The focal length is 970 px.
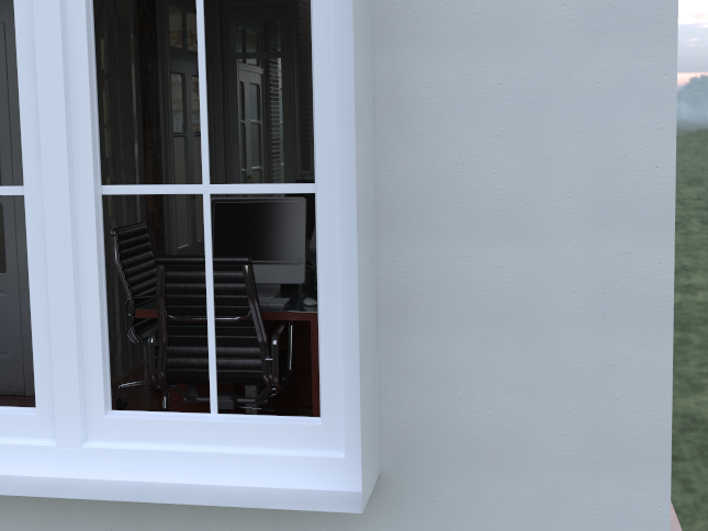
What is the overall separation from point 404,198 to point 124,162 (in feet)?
13.7

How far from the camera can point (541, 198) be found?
2.29m

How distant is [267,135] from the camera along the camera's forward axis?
9.49m

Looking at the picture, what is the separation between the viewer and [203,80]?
2290mm

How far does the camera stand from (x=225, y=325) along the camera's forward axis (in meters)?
4.23

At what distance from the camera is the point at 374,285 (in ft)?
7.72

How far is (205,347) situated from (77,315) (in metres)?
1.90

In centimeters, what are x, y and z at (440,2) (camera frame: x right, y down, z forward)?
(20, -62, 226)

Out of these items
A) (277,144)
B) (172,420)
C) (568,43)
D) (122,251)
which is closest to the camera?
(568,43)

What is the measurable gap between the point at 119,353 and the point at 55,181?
397 centimetres

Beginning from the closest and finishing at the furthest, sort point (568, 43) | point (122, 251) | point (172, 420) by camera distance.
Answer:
point (568, 43), point (172, 420), point (122, 251)

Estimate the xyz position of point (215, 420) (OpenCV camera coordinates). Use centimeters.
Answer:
(-34, 38, 238)

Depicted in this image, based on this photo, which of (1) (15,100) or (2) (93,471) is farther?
(1) (15,100)

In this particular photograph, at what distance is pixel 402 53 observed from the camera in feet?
7.53

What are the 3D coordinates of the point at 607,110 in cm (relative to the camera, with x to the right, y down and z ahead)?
(59, -36, 223)

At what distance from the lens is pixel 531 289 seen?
7.61 ft

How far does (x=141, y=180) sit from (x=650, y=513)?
477 centimetres

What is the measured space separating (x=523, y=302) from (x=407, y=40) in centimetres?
68

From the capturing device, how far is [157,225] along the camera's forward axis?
6.63m

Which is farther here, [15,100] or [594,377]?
[15,100]

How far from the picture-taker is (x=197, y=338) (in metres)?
4.28

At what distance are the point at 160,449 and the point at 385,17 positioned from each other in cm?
118

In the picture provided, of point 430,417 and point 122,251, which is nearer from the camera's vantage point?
point 430,417
